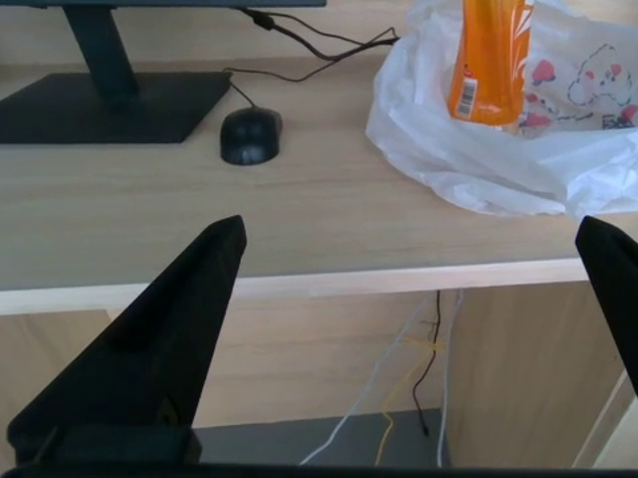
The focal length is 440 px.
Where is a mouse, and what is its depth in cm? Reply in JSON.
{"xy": [251, 130], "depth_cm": 37.7}
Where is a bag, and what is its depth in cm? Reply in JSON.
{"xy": [624, 145], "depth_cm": 21.4}
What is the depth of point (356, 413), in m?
1.15
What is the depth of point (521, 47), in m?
0.37
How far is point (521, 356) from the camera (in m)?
0.61
